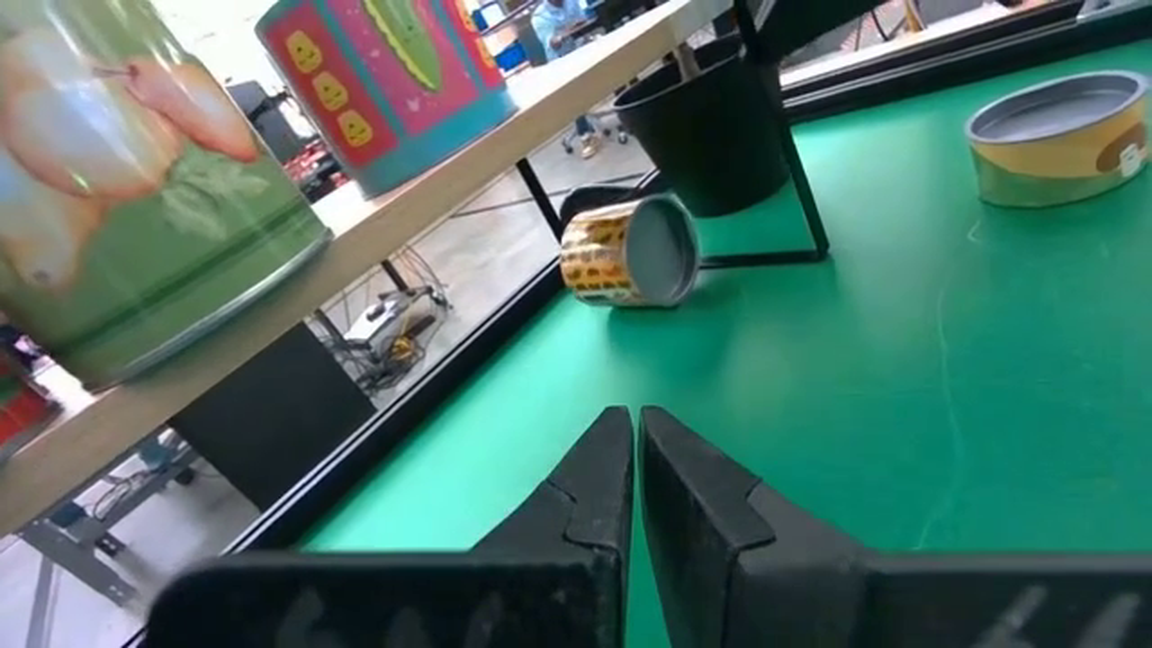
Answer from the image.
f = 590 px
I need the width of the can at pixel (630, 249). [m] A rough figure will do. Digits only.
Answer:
0.06
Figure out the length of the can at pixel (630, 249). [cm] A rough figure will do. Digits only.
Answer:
8
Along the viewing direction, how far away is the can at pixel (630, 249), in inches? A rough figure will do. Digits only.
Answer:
13
